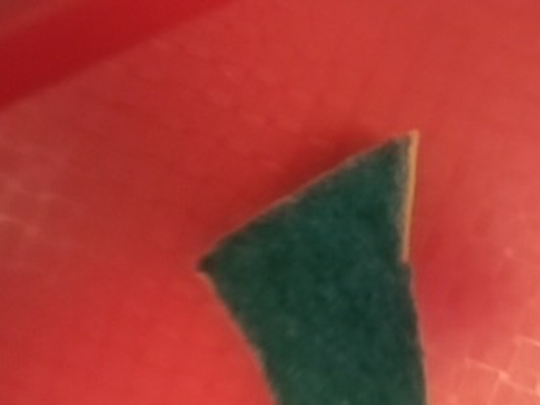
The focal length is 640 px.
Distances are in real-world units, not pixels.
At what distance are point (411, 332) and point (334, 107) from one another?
5.5 cm

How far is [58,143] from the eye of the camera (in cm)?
14.8

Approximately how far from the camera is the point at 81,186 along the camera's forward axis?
0.146 metres

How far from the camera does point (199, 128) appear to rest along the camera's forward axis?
0.143 m

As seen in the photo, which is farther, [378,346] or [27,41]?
[27,41]

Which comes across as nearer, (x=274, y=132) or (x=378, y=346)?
(x=378, y=346)

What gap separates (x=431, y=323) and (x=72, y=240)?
0.262ft

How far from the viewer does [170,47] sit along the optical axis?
0.476 ft

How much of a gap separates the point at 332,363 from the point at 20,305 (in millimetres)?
76

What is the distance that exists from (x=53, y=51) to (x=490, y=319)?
11.0cm

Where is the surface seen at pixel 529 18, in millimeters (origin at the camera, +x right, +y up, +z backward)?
(55, 40, -132)

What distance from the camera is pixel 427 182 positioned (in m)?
0.133

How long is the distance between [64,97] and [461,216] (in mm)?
91

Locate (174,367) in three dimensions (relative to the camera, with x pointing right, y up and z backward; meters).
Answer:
(-0.021, -0.035, -0.140)

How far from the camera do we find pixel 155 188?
0.143m

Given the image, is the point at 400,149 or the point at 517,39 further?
the point at 517,39

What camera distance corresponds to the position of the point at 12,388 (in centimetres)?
14.6

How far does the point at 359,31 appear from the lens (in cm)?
13.8

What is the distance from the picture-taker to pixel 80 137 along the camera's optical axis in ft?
0.482

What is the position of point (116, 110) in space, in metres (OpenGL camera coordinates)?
(-0.033, 0.020, -0.146)

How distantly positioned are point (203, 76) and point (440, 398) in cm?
8.6
